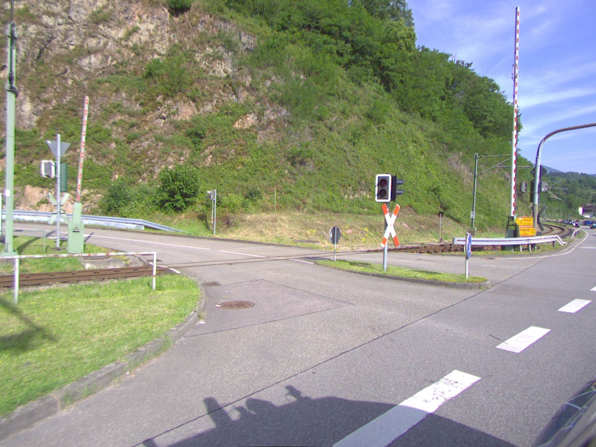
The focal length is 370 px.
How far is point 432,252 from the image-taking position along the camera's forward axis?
56.8 ft

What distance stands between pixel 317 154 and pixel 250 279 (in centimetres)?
2538

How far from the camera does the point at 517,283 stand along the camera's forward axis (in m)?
9.19

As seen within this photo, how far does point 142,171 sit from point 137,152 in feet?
7.26

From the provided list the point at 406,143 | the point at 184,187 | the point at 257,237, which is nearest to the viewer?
the point at 257,237

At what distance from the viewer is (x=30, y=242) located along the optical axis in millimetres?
14803

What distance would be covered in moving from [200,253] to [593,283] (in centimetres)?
1281

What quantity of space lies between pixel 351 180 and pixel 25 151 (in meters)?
27.7

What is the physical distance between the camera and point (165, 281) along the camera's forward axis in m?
8.69

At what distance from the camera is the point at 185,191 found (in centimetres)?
2502

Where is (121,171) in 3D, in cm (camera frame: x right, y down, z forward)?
(-1481, -416, 3026)

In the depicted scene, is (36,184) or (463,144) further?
(463,144)

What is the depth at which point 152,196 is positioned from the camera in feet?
85.9

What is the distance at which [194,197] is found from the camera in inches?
1011

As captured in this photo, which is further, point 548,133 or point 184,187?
point 184,187

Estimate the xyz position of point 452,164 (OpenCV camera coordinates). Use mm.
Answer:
(19545, -7289, 47985)

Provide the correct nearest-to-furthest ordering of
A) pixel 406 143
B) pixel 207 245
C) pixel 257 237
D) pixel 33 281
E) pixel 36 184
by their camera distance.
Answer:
pixel 33 281
pixel 207 245
pixel 257 237
pixel 36 184
pixel 406 143

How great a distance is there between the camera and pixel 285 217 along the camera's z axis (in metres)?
24.5

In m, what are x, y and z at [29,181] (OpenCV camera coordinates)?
(-20.74, -3.13, 27.53)

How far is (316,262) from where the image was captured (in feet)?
41.3

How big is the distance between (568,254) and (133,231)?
23.9m

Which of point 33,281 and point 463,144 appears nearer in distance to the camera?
point 33,281

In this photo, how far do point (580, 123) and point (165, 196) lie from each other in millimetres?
23701
